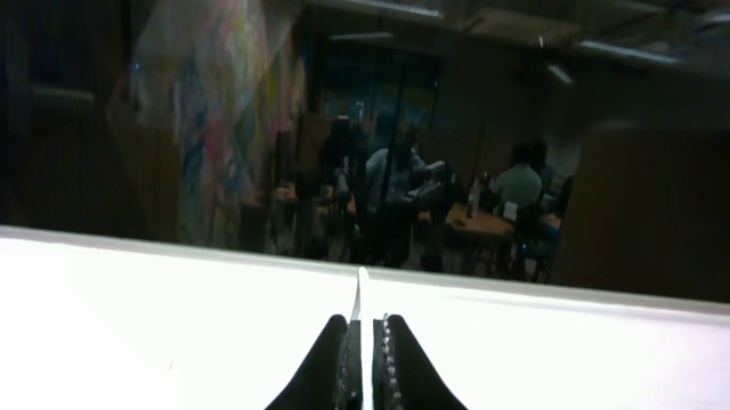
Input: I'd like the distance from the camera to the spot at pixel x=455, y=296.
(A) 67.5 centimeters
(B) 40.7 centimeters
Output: A
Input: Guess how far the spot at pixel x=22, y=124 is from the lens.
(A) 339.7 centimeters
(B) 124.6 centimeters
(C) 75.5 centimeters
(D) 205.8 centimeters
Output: C
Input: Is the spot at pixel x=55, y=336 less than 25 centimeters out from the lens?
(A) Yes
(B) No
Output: B
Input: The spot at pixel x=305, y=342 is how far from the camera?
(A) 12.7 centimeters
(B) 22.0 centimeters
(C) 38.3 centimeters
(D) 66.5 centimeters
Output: D
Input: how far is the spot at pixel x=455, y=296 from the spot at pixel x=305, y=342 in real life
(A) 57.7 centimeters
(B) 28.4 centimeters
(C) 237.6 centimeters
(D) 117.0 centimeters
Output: B
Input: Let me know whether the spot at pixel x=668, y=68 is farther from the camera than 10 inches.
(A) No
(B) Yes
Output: B
